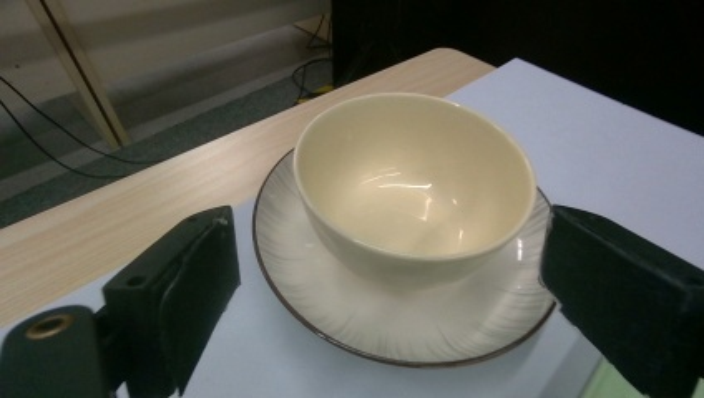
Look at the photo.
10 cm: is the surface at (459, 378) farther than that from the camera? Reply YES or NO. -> YES
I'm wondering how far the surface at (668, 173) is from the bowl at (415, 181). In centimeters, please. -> 22.1
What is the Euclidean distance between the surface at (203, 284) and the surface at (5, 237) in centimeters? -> 27.2
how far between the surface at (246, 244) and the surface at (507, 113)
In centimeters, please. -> 26.8
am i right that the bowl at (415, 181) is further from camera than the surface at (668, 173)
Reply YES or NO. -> NO
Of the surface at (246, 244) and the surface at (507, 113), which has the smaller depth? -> surface at (246, 244)
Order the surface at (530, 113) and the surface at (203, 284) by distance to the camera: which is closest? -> surface at (203, 284)
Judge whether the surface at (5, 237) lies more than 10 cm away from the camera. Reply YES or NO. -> YES
